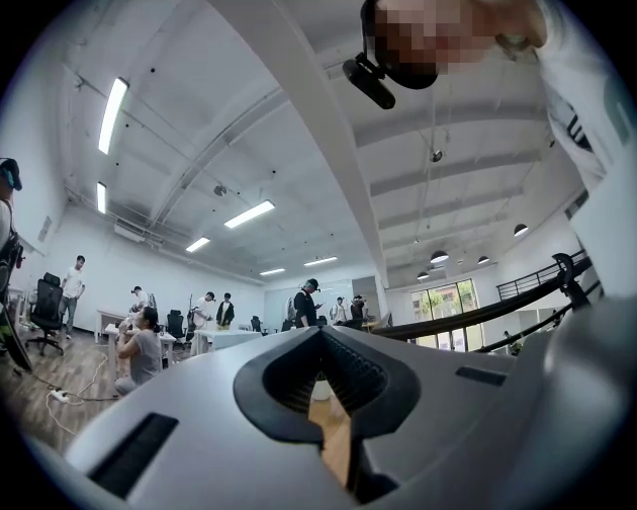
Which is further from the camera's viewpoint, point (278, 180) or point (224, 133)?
point (278, 180)

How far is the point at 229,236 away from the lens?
4.67 m

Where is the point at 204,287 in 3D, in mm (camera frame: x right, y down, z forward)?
(-4220, 1221, 4874)

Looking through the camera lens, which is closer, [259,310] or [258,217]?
[258,217]

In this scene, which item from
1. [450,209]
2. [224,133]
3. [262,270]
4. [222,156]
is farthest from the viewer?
[262,270]

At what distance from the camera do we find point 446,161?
240.8cm

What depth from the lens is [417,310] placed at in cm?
555.4

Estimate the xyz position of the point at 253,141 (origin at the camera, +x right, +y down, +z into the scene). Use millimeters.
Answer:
(-1069, -1857, 2049)

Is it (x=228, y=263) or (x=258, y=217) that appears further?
(x=228, y=263)

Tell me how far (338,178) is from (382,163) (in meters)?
2.23

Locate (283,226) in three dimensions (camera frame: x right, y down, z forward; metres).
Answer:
(-1.048, -0.867, 4.489)

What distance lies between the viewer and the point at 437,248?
5559 mm

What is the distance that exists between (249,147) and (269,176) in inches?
28.51

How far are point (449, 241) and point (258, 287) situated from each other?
29.034ft

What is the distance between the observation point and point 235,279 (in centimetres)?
611.4

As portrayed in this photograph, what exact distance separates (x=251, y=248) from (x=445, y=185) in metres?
6.55

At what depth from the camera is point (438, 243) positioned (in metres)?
5.33

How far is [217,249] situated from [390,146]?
625.5 centimetres

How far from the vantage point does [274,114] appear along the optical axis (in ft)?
5.58

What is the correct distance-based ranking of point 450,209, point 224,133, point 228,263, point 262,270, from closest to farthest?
point 224,133 < point 450,209 < point 228,263 < point 262,270

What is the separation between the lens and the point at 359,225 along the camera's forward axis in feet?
6.29

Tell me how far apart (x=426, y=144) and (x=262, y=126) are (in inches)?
115.00

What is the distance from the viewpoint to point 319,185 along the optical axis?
3141mm
